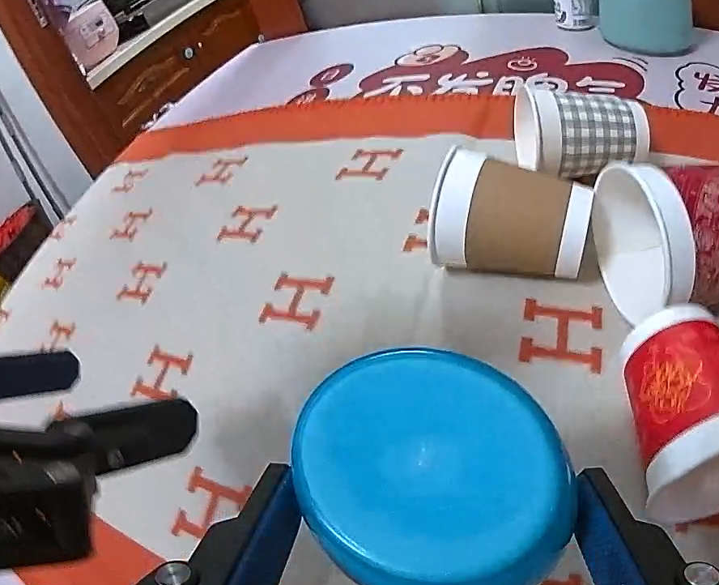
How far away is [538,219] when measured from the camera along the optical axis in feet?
0.860

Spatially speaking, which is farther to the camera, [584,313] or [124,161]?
[124,161]

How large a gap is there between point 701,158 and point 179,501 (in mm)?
465

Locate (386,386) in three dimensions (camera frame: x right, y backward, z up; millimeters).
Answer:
(7, -121, -23)

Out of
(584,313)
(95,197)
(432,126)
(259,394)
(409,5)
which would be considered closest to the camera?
(584,313)

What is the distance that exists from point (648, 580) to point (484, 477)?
0.044 m

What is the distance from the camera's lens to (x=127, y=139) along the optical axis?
1.491m

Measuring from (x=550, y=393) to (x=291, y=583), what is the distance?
171 millimetres

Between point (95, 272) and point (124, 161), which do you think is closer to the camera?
point (95, 272)

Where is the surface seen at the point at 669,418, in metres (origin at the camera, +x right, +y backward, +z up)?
(0.122, -0.165, -0.048)

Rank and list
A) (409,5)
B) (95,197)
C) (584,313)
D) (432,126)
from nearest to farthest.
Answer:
(584,313)
(432,126)
(95,197)
(409,5)

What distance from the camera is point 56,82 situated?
1.151 m

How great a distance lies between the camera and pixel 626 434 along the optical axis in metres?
0.218

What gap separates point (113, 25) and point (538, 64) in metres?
1.558

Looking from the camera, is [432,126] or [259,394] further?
[432,126]

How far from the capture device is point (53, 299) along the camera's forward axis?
0.490 metres

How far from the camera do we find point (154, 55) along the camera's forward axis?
152.2 cm

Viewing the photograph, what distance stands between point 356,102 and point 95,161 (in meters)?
1.203

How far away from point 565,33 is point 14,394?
683mm

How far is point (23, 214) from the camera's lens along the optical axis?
132.7 cm

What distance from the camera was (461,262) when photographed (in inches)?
11.64

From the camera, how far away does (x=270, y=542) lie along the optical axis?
0.316ft

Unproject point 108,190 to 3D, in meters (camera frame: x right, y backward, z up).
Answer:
(-0.354, -0.625, 0.150)
